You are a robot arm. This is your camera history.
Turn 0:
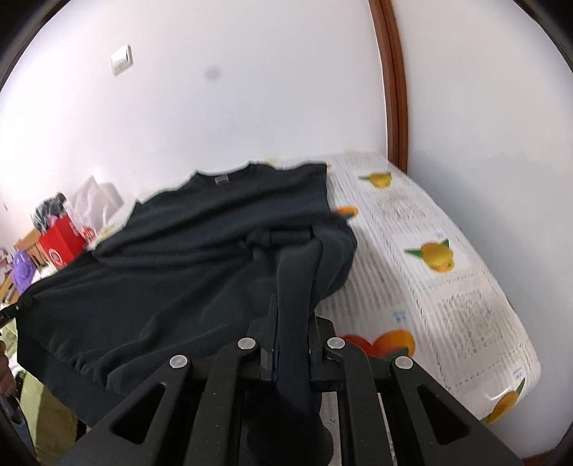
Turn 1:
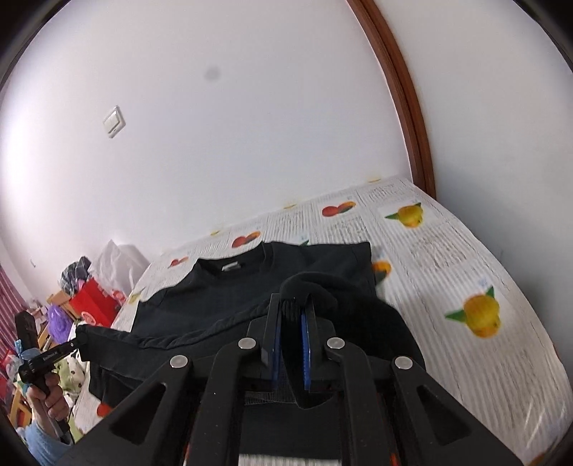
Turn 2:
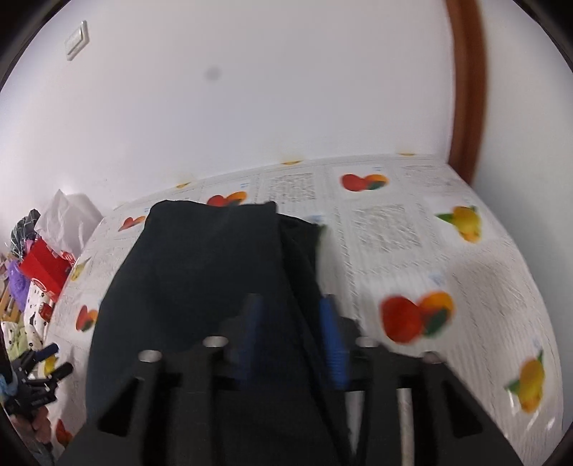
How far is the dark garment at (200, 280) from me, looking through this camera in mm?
207

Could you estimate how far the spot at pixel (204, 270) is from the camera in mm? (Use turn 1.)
455

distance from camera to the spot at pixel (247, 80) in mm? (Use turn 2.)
329

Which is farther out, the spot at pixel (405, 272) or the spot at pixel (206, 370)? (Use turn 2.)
spot at pixel (405, 272)

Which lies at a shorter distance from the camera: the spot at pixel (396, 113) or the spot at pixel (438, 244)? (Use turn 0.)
spot at pixel (438, 244)

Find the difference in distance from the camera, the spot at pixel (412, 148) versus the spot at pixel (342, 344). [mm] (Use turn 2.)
336

